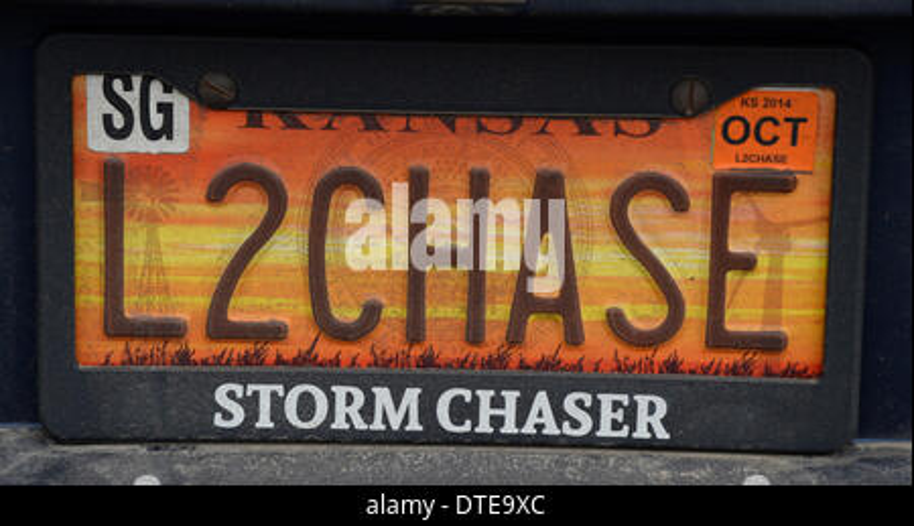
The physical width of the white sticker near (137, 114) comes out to 0.041 meters.
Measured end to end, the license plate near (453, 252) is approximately 0.309 meters.
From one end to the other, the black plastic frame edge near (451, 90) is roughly 0.309 meters.
